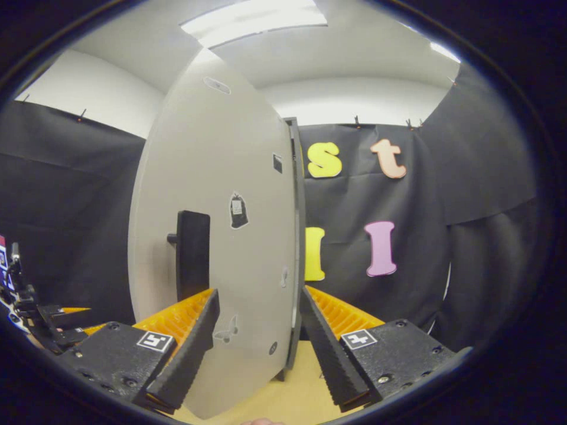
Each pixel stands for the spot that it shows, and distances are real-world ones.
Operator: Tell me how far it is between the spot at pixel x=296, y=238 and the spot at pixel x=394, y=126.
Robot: approximately 98.2 centimeters
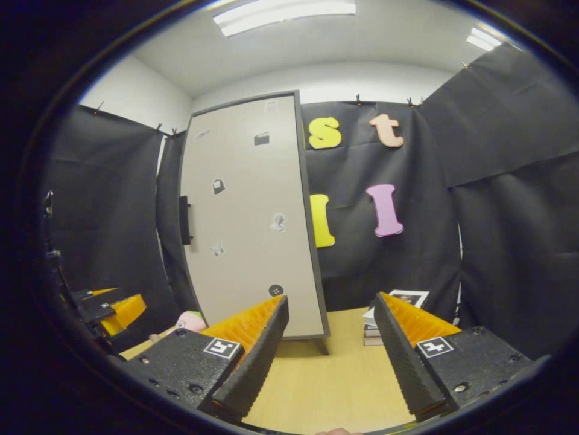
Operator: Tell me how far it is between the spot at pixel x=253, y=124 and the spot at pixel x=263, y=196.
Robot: approximately 23.1 centimeters
